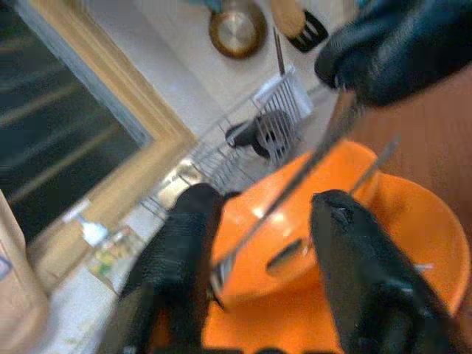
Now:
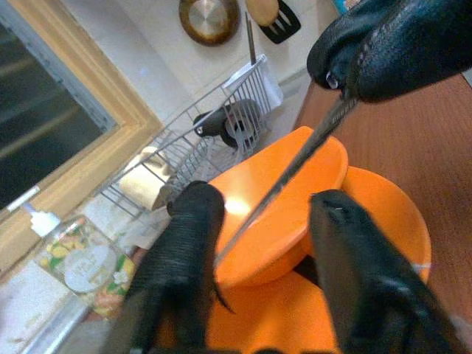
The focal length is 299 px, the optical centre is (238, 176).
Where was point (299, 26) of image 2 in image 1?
[327, 35]
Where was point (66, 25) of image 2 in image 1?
[107, 50]
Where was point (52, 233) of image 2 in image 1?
[101, 242]
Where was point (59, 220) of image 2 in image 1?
[106, 230]
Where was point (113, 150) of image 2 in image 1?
[151, 163]
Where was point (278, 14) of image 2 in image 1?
[305, 25]
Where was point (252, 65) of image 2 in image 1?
[281, 76]
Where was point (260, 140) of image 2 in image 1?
[292, 150]
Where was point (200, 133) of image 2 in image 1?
[232, 144]
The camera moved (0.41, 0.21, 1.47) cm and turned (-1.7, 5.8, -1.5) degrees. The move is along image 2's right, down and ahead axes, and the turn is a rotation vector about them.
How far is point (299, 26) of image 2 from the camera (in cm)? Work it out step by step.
Same point in image 1: (327, 35)
Lens distortion: small
With the camera's turn undone = (327, 35) rotated by (1.7, -5.8, 1.5) degrees = (300, 30)
Disparity in y = 30 - 26 = 4 px, too small to triangulate
Estimated depth ≈ 66.7 cm
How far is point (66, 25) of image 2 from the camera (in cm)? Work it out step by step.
Same point in image 1: (107, 50)
Lens distortion: small
With the camera's turn undone = (107, 50) rotated by (1.7, -5.8, 1.5) degrees = (71, 28)
Disparity in x = 71 - 66 = 5 px, too small to triangulate
Estimated depth ≈ 61.8 cm
